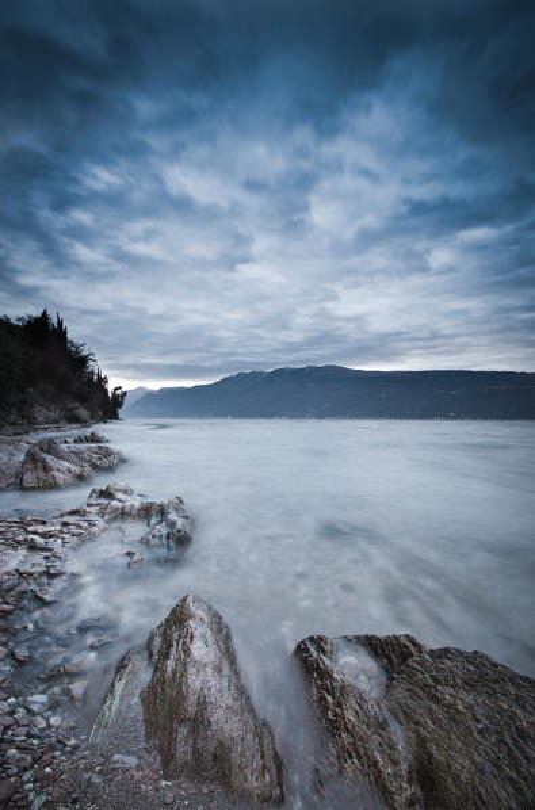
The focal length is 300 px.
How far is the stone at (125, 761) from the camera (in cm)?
185.2
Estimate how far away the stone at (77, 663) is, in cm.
260.8
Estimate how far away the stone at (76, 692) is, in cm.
234.9
